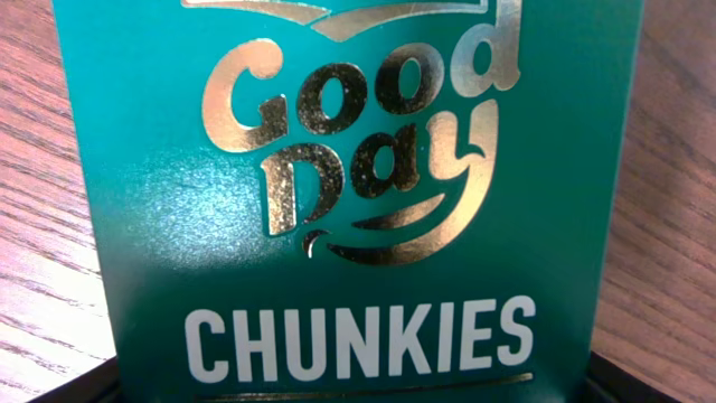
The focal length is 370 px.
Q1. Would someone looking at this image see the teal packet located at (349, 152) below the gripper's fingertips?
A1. No.

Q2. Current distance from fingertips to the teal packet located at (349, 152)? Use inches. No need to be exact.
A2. I'd put it at 2in.

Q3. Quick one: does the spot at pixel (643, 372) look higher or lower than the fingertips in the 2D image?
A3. The spot at pixel (643, 372) is lower in the 2D image.

